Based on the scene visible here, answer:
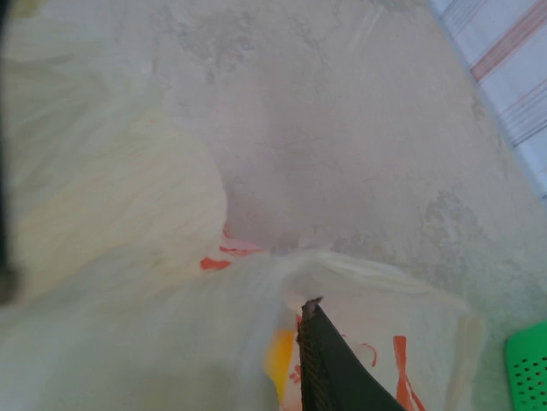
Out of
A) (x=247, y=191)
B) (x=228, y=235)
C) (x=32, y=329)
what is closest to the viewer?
(x=32, y=329)

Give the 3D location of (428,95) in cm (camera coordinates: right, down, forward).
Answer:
(22.3, -15.9, 49.2)

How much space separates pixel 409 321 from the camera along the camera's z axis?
13.08 inches

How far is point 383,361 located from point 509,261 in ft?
0.69

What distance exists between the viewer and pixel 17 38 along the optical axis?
0.36m

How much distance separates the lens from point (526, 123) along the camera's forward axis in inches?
19.69

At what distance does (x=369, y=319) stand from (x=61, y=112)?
0.36 m

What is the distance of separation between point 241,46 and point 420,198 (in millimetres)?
289

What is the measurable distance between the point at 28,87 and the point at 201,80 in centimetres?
17.1

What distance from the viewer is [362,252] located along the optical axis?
351mm

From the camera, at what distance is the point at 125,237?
0.970ft

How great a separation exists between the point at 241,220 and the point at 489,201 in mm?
319

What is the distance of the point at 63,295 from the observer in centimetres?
25.8

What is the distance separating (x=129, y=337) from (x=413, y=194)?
0.33 meters

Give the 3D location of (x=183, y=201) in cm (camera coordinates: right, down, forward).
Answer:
(-8.5, -0.3, 32.4)

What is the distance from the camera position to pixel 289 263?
0.32 meters

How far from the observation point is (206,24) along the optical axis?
0.44 meters

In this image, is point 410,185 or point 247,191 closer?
point 247,191

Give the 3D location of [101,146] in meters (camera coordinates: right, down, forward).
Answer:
(-0.165, -0.056, 0.328)

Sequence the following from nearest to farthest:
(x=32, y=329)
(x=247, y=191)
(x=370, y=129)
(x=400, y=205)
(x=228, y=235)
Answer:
(x=32, y=329)
(x=228, y=235)
(x=247, y=191)
(x=400, y=205)
(x=370, y=129)

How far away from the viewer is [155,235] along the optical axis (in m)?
0.30

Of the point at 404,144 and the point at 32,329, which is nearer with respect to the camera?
the point at 32,329

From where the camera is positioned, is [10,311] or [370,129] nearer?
[10,311]
